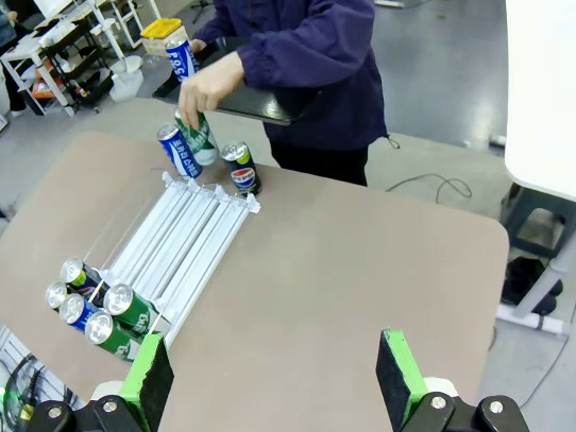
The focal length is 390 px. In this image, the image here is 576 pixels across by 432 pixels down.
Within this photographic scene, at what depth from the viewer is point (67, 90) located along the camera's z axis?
259.9 centimetres

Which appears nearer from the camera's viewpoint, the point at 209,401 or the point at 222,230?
the point at 209,401

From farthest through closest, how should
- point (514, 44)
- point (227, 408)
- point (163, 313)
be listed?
point (514, 44) > point (163, 313) > point (227, 408)

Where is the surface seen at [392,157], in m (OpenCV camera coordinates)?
(0.536, -0.299, 1.916)

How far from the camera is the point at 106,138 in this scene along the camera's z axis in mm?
1025

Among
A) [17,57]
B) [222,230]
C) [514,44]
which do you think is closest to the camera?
[222,230]

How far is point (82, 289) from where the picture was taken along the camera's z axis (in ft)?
2.004

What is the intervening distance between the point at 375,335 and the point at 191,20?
11.603 ft

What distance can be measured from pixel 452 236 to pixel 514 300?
3.195 ft

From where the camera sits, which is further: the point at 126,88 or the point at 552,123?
the point at 126,88

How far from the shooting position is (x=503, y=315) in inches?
51.96

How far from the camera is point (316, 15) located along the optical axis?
600 mm

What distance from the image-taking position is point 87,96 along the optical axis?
2628mm

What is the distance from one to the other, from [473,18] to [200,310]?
3112 mm

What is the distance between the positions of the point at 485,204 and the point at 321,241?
130.1 centimetres

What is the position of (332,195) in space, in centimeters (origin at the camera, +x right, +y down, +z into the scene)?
(8.4, -3.8, 73.2)

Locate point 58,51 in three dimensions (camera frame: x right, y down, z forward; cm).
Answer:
(-167.1, -121.1, 230.1)

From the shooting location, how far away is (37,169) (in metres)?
2.495

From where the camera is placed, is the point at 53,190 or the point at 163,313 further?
the point at 53,190

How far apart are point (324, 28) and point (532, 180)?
0.498 metres

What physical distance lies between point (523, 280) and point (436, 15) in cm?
234.5

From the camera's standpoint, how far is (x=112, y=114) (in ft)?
8.671

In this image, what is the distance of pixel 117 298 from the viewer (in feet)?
1.726
